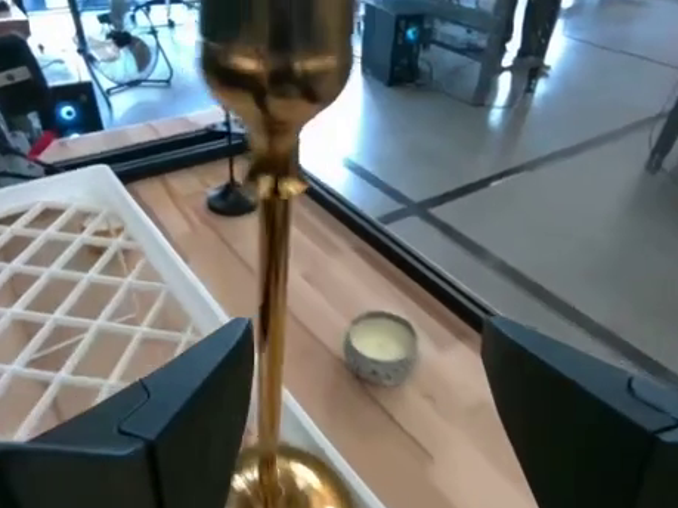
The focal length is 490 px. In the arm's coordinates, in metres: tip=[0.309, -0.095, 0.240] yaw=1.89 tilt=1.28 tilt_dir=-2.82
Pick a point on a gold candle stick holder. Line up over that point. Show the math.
Gold candle stick holder: pixel (275, 40)
Going straight down, the gripper lands: below the image
Gap right in the image ~ -0.020 m
Gap up in the image ~ 0.008 m
Image right, in the arm's axes = (cos(yaw), sin(yaw)) = (cos(1.89), sin(1.89)) = (-0.314, 0.949)
Image up, in the arm's axes = (-sin(yaw), cos(yaw)) = (-0.949, -0.314)
Move = gap right * image right + gap up * image up = -0.020 * (-0.314, 0.949) + 0.008 * (-0.949, -0.314) = (-0.001, -0.021) m
Target = tip + move = (0.309, -0.095) + (-0.001, -0.021) = (0.308, -0.116) m
Length of the move = sqrt((-0.001)**2 + (-0.021)**2) = 0.021 m
Lined up to begin with (within 0.02 m)? 0.021 >= 0.02, so no
